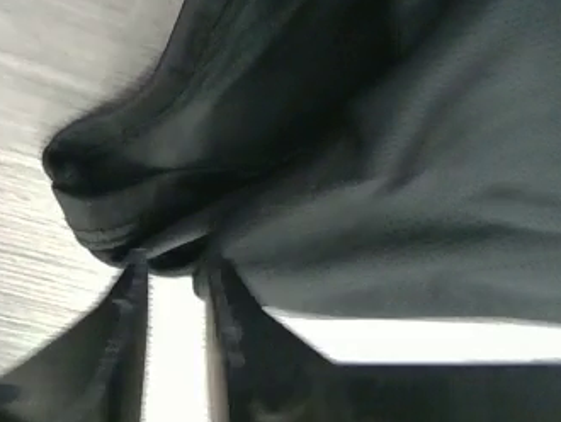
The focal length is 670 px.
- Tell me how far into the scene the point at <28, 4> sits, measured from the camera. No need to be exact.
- around 5in
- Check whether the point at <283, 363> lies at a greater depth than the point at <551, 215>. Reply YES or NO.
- NO
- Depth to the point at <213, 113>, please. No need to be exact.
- around 6in
